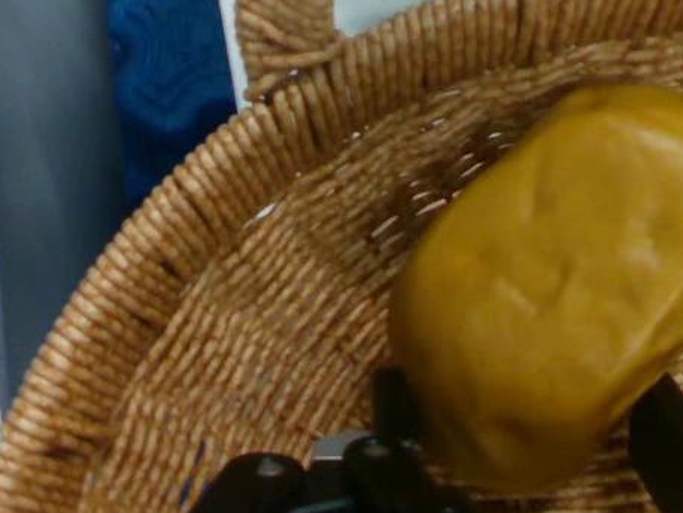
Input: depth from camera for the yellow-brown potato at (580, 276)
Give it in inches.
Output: 6 inches
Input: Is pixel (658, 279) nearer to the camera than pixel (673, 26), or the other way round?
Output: pixel (658, 279)
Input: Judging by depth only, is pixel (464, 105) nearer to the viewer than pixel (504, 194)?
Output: nope
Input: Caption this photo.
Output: Yellow-brown object over a wicker basket
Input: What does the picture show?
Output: A smooth, yellow-brown, potato-like object is seen close up over a brown woven basket, with dark gripper parts at the bottom edge.
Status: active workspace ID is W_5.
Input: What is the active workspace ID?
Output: The active workspace ID is W_5.
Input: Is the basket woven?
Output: Yes, the basket is woven.
